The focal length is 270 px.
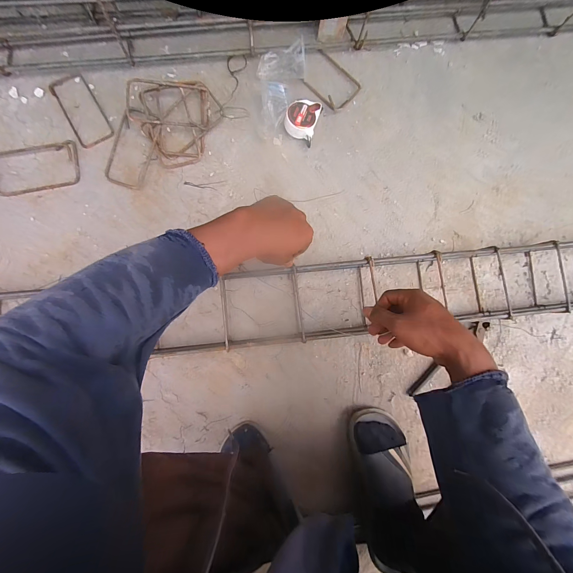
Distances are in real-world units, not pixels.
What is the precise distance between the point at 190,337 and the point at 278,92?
19.97 inches

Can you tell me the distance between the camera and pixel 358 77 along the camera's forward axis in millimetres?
602

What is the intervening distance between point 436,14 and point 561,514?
909mm

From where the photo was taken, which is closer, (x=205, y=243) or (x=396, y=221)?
(x=205, y=243)

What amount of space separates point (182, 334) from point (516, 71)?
3.166 feet

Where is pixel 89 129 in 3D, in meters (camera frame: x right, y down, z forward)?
(-0.395, -0.314, 0.545)

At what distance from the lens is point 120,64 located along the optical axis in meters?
0.55

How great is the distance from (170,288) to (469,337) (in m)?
0.34

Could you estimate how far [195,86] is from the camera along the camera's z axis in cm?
54.4

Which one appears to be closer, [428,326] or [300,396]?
[428,326]

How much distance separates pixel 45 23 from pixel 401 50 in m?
0.74

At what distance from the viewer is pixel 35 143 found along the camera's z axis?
0.54 metres

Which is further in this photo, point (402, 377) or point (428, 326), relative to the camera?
point (402, 377)

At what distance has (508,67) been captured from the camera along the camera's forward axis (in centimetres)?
64.0

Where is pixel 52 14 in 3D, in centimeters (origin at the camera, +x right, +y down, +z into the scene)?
(-47.3, -55.0, 54.9)

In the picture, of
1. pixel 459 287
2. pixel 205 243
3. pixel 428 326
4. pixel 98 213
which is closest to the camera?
pixel 205 243

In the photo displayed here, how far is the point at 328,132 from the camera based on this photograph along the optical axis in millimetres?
584

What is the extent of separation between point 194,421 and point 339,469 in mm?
300

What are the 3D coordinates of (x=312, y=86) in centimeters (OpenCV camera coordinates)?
(5.5, -42.7, 58.2)

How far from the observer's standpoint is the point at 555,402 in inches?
23.38

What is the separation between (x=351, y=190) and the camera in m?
0.58

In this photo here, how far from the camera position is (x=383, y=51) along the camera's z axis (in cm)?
60.6

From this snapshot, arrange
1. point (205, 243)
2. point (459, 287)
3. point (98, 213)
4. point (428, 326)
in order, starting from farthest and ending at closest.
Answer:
point (459, 287)
point (98, 213)
point (428, 326)
point (205, 243)
